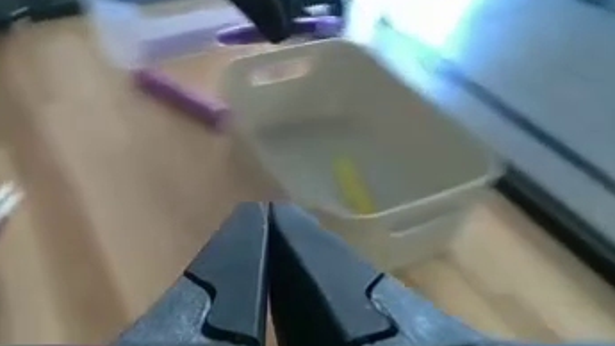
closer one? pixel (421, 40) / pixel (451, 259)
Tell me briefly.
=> Pixel (451, 259) is closer.
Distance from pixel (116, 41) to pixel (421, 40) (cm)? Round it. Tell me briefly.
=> About 224 centimeters.
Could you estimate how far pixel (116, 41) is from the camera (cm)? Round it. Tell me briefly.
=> That's 56 centimeters.
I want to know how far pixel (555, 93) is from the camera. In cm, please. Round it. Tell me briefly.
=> It's roughly 242 centimeters from the lens.
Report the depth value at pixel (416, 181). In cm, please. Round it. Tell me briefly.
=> The camera is 49 centimeters from pixel (416, 181).
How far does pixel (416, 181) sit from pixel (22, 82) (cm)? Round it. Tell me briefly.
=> Around 39 centimeters.
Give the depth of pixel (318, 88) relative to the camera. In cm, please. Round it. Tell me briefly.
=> About 53 centimeters.
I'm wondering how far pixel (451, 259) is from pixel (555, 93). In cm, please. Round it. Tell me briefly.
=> Close to 217 centimeters.
